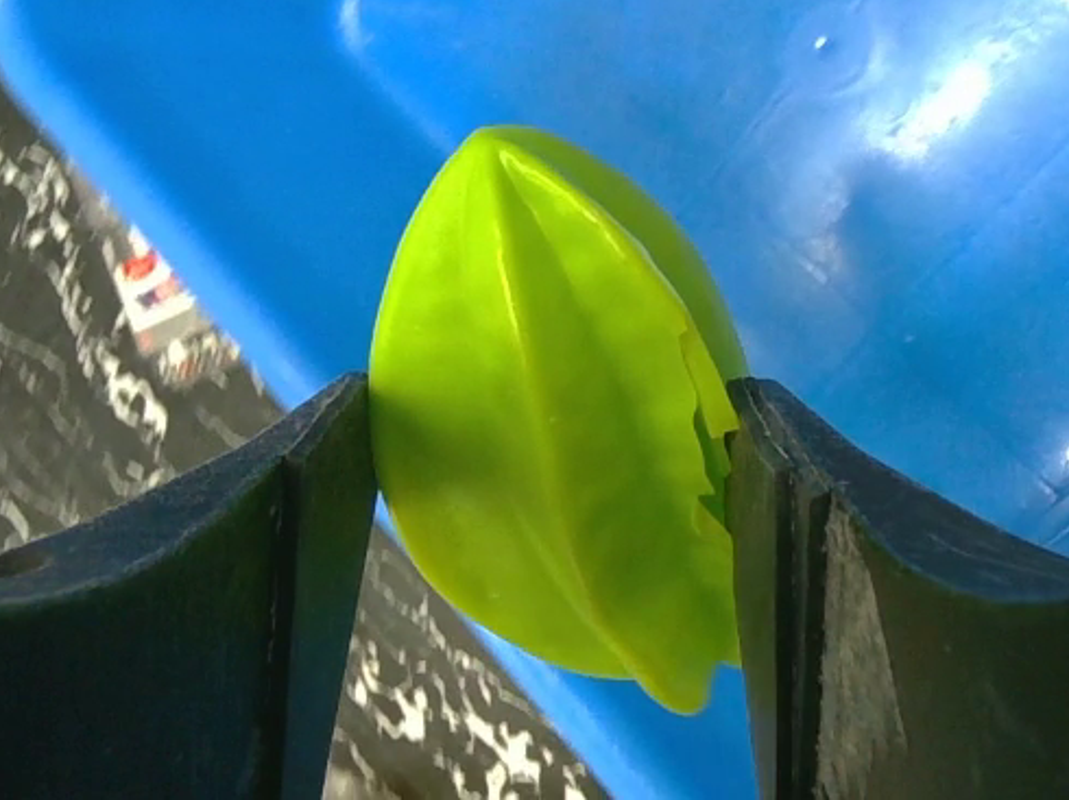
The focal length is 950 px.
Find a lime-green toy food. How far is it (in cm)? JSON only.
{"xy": [557, 362], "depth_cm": 12.8}
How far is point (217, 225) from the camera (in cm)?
27.4
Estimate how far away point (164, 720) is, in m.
0.07
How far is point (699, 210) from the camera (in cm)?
32.6
